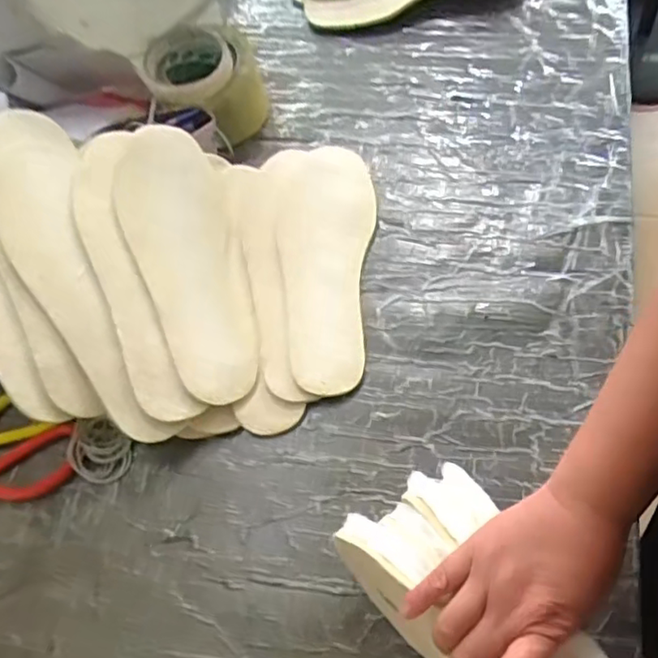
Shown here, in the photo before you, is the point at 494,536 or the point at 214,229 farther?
the point at 214,229

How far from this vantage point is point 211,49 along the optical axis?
0.720 m

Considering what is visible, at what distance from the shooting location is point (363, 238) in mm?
637

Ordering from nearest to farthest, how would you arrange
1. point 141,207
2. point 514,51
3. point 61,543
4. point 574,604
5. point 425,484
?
point 574,604 < point 425,484 < point 61,543 < point 141,207 < point 514,51

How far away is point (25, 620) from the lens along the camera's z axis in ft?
1.693

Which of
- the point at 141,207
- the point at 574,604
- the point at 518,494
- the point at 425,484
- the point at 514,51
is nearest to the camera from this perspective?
the point at 574,604

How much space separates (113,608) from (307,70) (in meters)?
0.584

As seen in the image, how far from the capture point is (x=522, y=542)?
351 millimetres

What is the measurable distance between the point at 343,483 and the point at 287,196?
0.294 metres

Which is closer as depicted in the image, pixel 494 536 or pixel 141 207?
pixel 494 536

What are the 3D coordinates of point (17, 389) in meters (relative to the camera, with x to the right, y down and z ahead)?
(-0.235, 0.051, 0.525)

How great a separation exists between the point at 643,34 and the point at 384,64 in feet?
4.358

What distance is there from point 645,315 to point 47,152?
1.636 ft

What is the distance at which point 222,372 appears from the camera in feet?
1.834

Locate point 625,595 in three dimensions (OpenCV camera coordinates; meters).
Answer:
(0.220, 0.198, 0.427)

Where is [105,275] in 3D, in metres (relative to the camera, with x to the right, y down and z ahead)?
(-0.180, -0.040, 0.569)

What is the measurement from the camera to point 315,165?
682mm

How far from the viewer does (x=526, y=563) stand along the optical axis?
346 millimetres

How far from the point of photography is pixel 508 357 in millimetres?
548

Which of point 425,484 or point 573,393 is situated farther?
point 573,393

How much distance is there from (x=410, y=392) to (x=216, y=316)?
18.3 centimetres

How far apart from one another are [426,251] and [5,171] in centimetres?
35.4

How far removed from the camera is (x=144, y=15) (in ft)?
2.210
